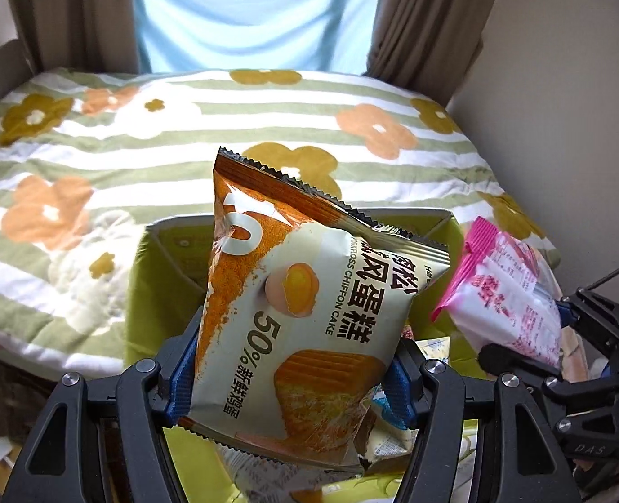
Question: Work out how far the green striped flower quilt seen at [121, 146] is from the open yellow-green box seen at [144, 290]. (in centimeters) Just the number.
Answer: 64.0

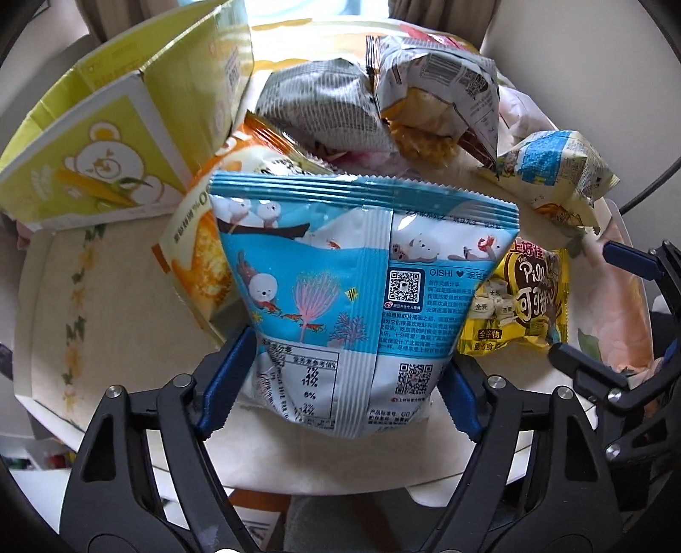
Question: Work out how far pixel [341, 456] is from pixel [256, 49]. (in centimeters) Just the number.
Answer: 100.3

